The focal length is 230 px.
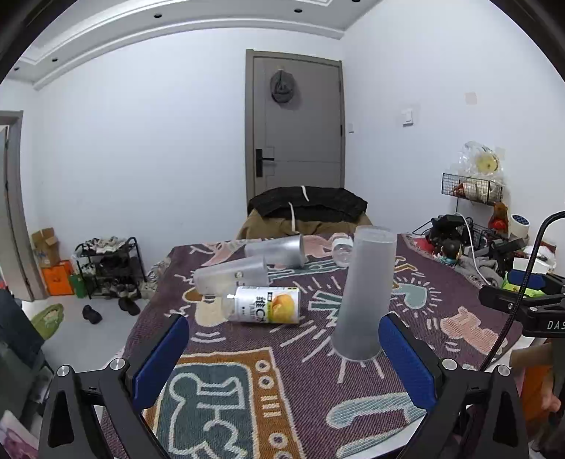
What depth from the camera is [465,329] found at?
0.968 ft

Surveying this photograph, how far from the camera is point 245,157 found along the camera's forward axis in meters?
1.781

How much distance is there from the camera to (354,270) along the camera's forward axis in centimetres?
26.5

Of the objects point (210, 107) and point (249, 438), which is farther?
point (210, 107)

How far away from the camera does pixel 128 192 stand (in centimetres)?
161.1

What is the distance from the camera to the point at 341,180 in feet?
6.628

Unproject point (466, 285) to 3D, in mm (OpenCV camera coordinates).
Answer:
(476, 132, 433)

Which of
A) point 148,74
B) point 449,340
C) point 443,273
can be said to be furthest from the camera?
point 148,74

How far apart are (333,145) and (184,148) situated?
1.269 m

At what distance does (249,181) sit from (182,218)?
649 millimetres

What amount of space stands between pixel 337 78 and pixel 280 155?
3.145ft

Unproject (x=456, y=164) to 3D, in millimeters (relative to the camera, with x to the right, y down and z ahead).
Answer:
(767, -306, 762)

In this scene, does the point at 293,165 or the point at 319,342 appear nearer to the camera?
the point at 319,342

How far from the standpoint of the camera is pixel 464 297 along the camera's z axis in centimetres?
38.7

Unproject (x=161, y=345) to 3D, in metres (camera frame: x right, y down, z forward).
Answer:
(-0.050, 0.046, 0.075)

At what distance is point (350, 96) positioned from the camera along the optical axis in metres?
1.699

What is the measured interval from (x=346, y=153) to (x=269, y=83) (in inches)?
36.20

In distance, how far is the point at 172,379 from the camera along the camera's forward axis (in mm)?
235

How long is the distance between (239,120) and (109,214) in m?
1.403

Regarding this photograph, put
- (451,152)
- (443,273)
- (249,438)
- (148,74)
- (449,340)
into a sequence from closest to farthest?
(249,438), (449,340), (443,273), (451,152), (148,74)

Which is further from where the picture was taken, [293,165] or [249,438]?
[293,165]

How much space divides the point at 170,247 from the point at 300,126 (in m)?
1.530

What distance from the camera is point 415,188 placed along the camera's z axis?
116.1 cm
